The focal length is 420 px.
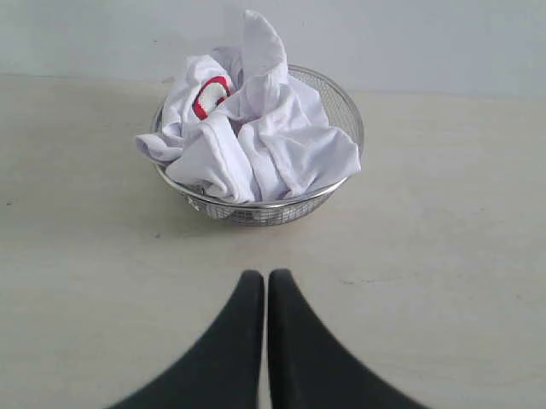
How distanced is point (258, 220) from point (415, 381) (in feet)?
0.55

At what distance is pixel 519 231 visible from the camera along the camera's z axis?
0.40 m

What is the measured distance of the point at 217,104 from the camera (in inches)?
17.00

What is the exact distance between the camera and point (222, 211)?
35.0cm

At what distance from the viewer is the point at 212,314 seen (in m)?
0.32

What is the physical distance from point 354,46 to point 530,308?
413mm

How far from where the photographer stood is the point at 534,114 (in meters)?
0.60

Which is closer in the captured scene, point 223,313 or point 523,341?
point 223,313

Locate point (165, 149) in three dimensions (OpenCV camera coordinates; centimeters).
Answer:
(-9.1, -3.2, 35.9)

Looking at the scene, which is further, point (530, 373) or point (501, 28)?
point (501, 28)

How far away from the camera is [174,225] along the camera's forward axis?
1.327 ft

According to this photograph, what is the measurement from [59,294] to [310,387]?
328mm

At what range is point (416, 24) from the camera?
1.900ft

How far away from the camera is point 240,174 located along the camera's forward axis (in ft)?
1.06

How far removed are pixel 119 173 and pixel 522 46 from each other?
0.56m

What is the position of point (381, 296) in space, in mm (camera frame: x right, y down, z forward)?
(88, 88, 338)

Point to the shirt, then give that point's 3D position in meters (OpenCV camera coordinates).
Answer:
(273, 145), at (0.001, -0.034, 0.347)

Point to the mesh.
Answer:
[341, 106]

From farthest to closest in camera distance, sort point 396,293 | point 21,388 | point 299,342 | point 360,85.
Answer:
point 360,85 > point 396,293 > point 21,388 > point 299,342
